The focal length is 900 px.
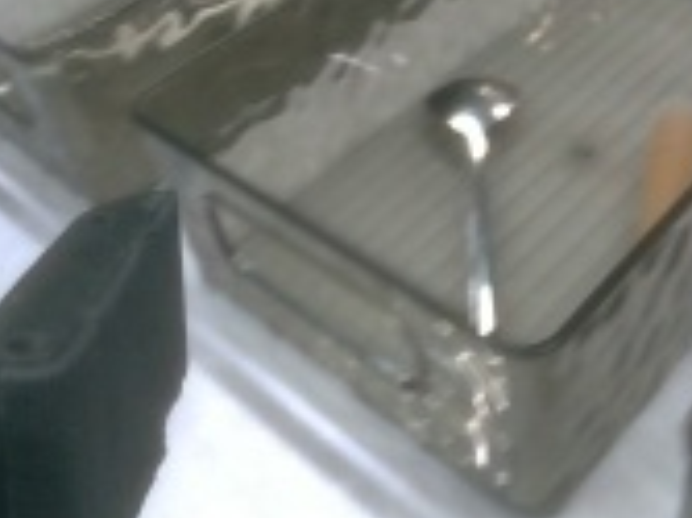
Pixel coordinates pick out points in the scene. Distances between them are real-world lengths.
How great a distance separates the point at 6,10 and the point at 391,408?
300 mm

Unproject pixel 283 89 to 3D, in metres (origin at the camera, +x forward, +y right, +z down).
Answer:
(0.312, -0.022, -0.060)

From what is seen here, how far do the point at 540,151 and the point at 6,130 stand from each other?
0.726ft

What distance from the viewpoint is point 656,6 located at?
0.385m

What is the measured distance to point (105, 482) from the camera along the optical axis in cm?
7.6

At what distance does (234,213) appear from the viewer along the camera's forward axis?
250 millimetres

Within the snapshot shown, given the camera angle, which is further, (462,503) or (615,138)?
(615,138)

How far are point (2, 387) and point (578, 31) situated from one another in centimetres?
35.7

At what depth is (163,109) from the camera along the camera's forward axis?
0.913 feet

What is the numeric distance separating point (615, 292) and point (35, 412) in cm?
15.2

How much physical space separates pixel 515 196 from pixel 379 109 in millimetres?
68

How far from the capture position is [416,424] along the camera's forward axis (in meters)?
0.251

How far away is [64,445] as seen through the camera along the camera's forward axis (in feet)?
0.224

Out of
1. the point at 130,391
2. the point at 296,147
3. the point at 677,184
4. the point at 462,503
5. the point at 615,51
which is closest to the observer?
the point at 130,391

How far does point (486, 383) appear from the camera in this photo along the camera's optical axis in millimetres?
203

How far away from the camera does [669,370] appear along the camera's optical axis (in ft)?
0.855

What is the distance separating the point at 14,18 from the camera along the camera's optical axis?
0.441m

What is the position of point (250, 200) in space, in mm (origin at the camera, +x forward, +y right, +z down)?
(234, -25, -15)

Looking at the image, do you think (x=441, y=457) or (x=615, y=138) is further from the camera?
(x=615, y=138)

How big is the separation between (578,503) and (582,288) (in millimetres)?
74

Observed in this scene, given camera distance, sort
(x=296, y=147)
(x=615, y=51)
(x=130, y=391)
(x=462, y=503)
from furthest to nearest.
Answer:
1. (x=615, y=51)
2. (x=296, y=147)
3. (x=462, y=503)
4. (x=130, y=391)

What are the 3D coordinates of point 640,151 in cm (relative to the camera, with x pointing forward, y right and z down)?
(32.7, 10.8, -4.0)

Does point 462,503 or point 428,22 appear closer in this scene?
point 462,503
